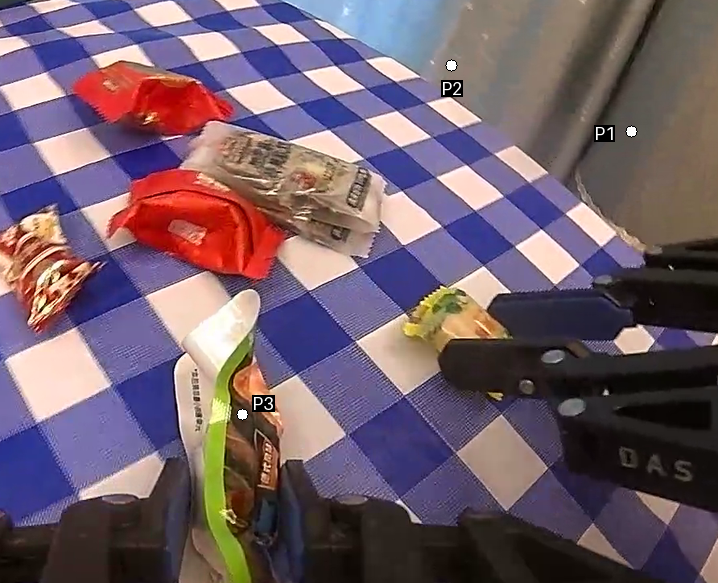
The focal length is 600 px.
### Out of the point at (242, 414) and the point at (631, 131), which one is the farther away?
The point at (631, 131)

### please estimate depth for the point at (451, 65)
44.0 inches

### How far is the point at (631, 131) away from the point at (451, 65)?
14.9 inches

